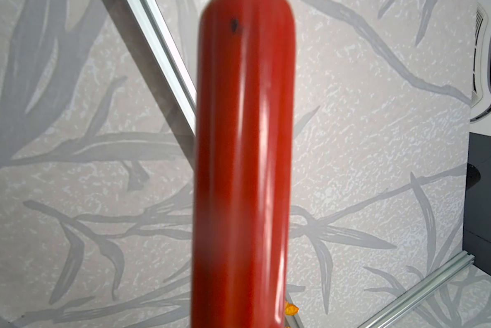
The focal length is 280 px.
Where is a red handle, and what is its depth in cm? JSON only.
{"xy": [247, 27], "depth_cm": 6.0}
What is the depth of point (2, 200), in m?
0.373
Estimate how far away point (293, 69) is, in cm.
6.6
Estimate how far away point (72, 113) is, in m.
0.363
